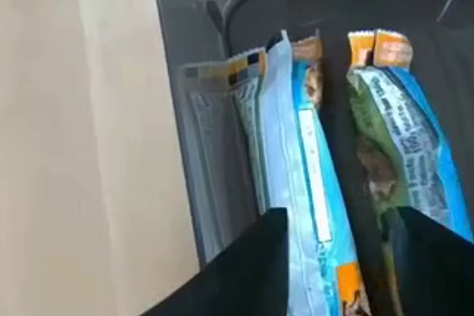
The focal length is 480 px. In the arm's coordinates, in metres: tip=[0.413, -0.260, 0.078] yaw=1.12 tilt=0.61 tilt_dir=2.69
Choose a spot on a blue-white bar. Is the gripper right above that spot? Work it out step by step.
Blue-white bar: pixel (317, 304)
Going straight down, the gripper lands at: (324, 237)
Error right in the image ≈ -0.002 m
Error up in the image ≈ -0.021 m
Image right, in the arm's axes = (cos(yaw), sin(yaw)) = (cos(1.12), sin(1.12)) = (0.436, 0.900)
Image up, in the arm's axes = (-sin(yaw), cos(yaw)) = (-0.900, 0.436)
Move = error right × image right + error up × image up = -0.002 × (0.436, 0.900) + (-0.021) × (-0.900, 0.436) = (0.018, -0.011) m
New position = tip + move = (0.413, -0.260) + (0.018, -0.011) = (0.431, -0.271) m
Distance to move = √(0.018² + (-0.011)²) = 0.021 m
Lined up (within 0.02 m)? 0.021 ≥ 0.02, so no
